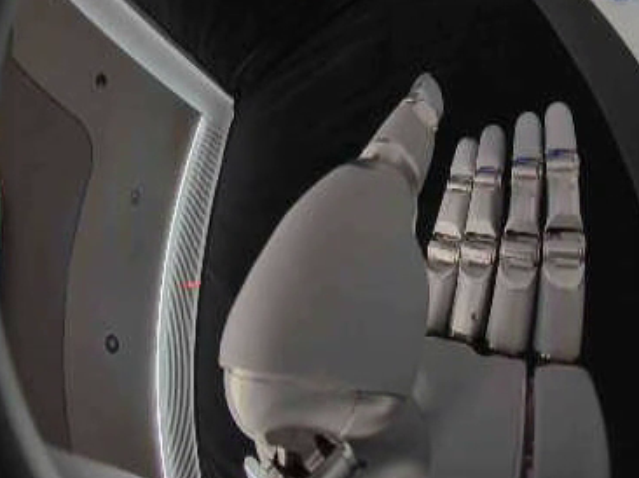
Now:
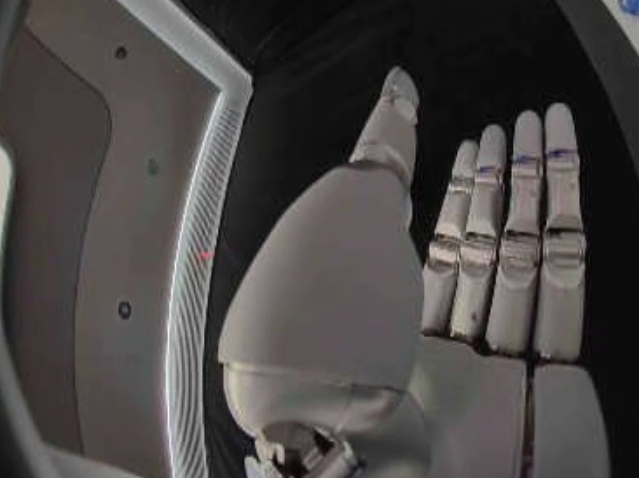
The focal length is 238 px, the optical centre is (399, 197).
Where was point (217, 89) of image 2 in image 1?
[198, 114]
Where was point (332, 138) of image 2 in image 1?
[314, 158]
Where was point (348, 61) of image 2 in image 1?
[327, 79]
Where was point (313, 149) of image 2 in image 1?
[295, 170]
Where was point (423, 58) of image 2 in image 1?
[402, 71]
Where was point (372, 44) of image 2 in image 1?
[351, 60]
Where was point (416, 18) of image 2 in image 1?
[394, 31]
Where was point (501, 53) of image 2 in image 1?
[481, 59]
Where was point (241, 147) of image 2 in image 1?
[225, 171]
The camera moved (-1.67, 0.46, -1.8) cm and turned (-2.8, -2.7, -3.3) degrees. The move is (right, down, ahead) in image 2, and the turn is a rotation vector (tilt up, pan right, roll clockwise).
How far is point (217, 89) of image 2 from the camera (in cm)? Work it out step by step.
Match in image 1: (198, 114)
Lens distortion: too large to triangulate
Depth ≈ 129.5 cm
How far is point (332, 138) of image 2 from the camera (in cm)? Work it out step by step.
Match in image 1: (314, 158)
Lens distortion: too large to triangulate
Depth ≈ 94.2 cm
